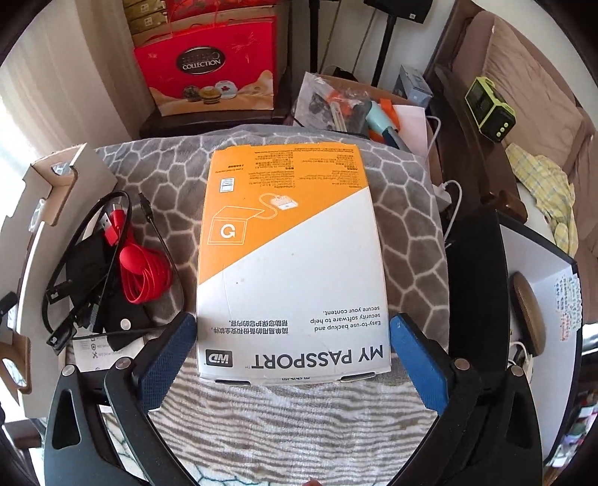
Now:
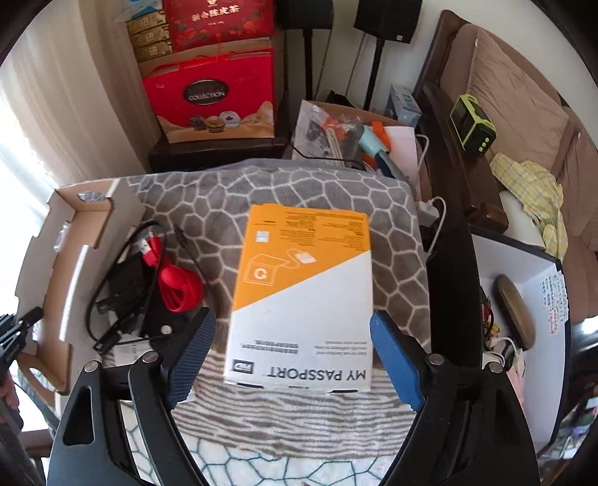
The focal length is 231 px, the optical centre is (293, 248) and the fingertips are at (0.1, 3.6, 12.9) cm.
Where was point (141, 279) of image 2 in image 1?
[100, 262]
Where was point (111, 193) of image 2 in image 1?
[74, 160]
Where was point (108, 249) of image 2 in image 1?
[68, 226]
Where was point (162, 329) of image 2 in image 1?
[120, 323]
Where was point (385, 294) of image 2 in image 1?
[400, 289]
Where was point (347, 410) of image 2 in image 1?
[343, 433]
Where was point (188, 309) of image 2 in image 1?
[150, 299]
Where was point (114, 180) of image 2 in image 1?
[80, 146]
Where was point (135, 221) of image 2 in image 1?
[103, 194]
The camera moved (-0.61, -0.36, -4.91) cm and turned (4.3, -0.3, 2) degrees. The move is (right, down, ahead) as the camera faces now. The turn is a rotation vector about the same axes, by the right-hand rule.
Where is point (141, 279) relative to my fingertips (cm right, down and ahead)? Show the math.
In image 1: (100, 262)
Lens distortion: too large to triangulate
Depth by eye ≈ 18.2 cm
Right of the camera ≈ -14.3 cm
Down from the camera ≈ 3.0 cm
Offset = (right, down, depth) - fingertips = (-14.3, 3.0, 18.2) - (0.1, 3.6, 12.9) = (-14.4, -0.6, 5.3) cm
Would the fingertips close on that exact spot? no
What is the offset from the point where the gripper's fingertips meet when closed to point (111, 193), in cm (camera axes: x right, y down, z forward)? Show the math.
In image 1: (74, 160)
Lens distortion: too large to triangulate
Depth by eye ≈ 17.3 cm
Right of the camera ≈ -18.2 cm
Down from the camera ≈ -5.6 cm
Offset = (right, down, depth) - fingertips = (-18.2, -5.6, 17.3) - (0.1, 3.6, 12.9) = (-18.3, -9.2, 4.4) cm
Would the fingertips close on that exact spot? no
